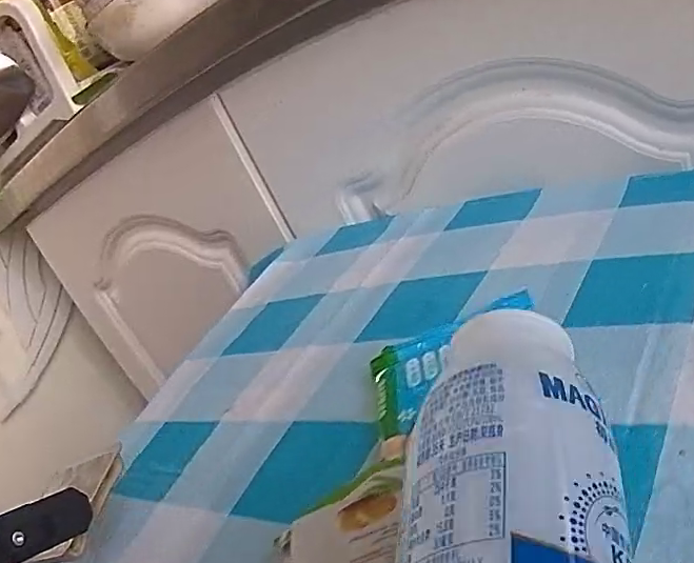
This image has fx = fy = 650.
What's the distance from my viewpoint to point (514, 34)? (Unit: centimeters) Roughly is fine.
Close to 36 centimeters.
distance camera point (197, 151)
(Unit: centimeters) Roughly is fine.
Its depth is about 54 centimeters.
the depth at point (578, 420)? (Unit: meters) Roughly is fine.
About 0.11 meters.
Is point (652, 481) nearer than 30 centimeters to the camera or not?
Yes.
